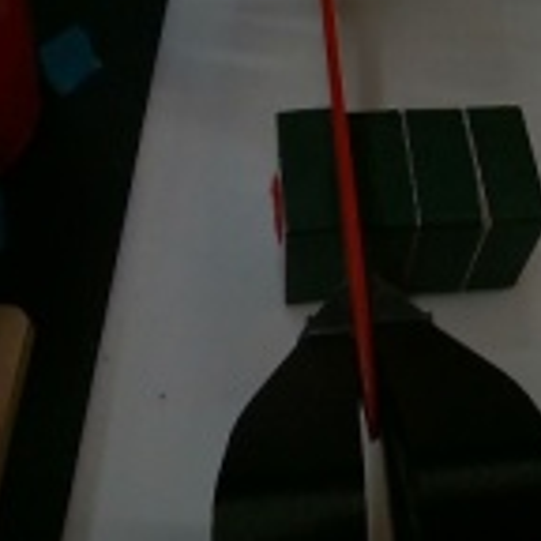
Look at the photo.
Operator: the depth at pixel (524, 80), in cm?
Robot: Close to 24.6 cm.
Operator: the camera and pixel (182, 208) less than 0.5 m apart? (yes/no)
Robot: yes
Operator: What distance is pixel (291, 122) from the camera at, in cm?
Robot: About 19.2 cm from the camera.
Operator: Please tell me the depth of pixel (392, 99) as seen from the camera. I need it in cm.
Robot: 24.4 cm or so.
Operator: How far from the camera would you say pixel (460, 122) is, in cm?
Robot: Depth: 18.9 cm.
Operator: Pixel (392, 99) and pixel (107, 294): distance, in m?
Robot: I get 0.129 m.
